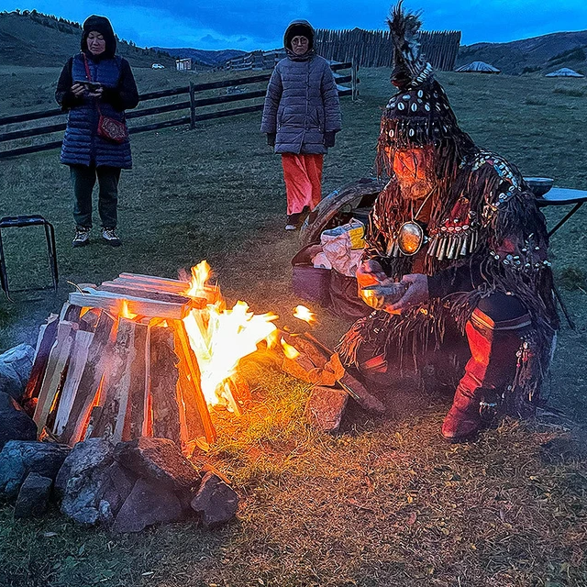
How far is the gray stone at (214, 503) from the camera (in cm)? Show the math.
Edges: (225, 482), (204, 526)
Physical span ≈ 21.2 cm
Apparent span = sqrt((225 - 204)^2 + (526 - 482)^2) = 49 px
Focal length ≈ 600 px
Depth = focal length * physical span / apparent span = 600 * 21.2 / 49 = 259.6 cm
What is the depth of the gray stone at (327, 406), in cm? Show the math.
Edges: (327, 386), (327, 432)
Physical span ≈ 25.3 cm
Apparent span = 432 - 386 = 46 px
Depth = focal length * physical span / apparent span = 600 * 25.3 / 46 = 330.0 cm
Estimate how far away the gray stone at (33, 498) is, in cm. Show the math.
Edges: (36, 473), (25, 518)
Physical span ≈ 20.3 cm
Apparent span = sqrt((36 - 25)^2 + (518 - 473)^2) = 46 px
Depth = focal length * physical span / apparent span = 600 * 20.3 / 46 = 264.8 cm
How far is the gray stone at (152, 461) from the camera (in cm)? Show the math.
Edges: (116, 446), (200, 480)
Physical span ≈ 40.4 cm
Apparent span = sqrt((200 - 116)^2 + (480 - 446)^2) = 91 px
Depth = focal length * physical span / apparent span = 600 * 40.4 / 91 = 266.4 cm
